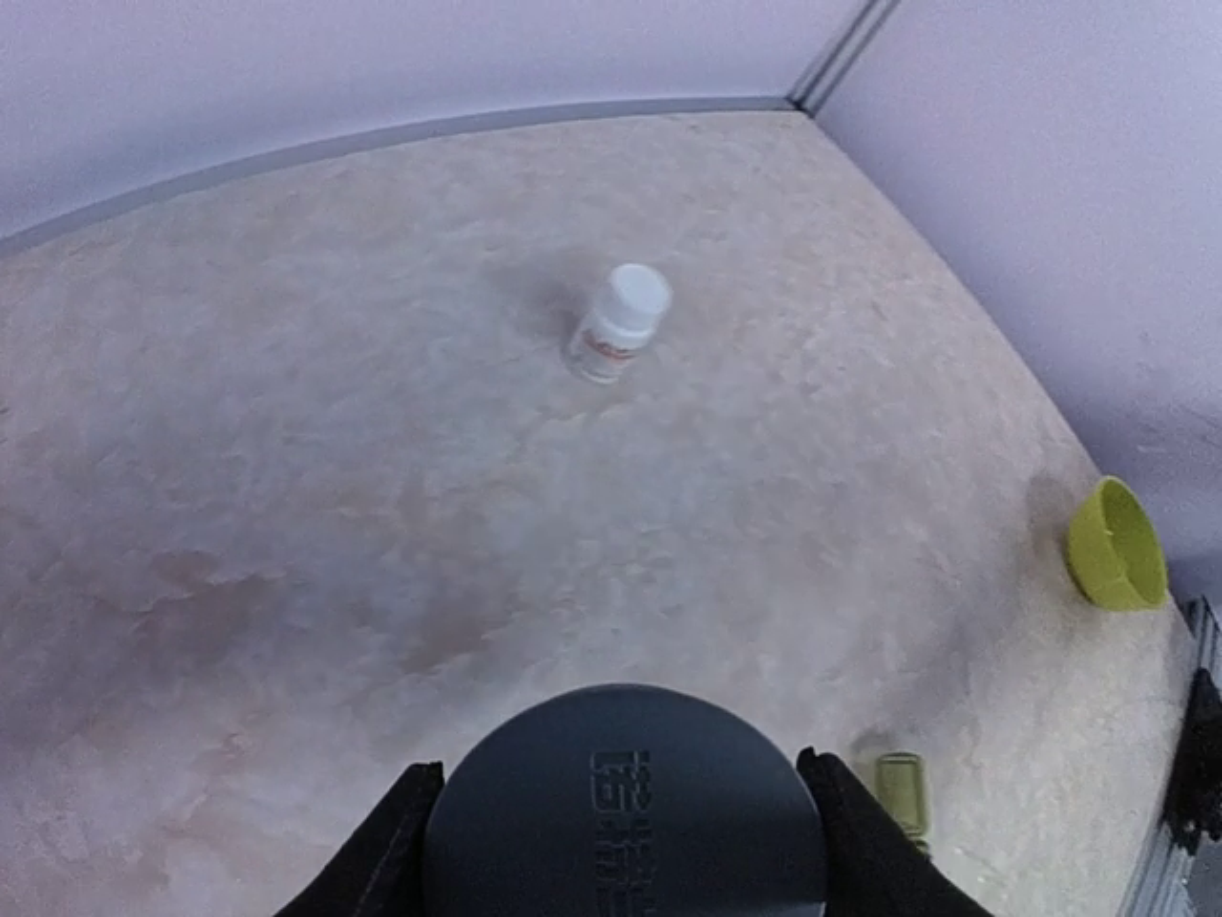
The breadth of the small white bottle located at (631, 304) is about 3.1 cm.
